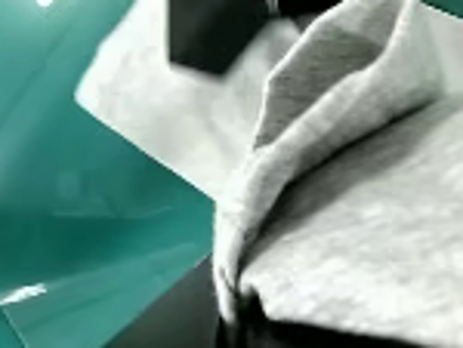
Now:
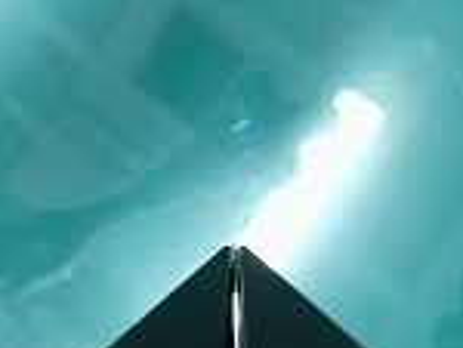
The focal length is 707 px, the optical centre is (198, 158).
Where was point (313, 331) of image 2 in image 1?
on the gripper
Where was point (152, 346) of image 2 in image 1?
on the gripper
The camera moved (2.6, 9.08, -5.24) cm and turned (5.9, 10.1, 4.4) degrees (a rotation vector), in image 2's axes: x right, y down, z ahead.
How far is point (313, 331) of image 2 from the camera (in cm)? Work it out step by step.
Same point in image 1: it moves with the camera, so can't triangulate
Depth ≈ 12.0 cm
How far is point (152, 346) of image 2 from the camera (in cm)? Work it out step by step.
Same point in image 1: it moves with the camera, so can't triangulate
Depth ≈ 11.5 cm
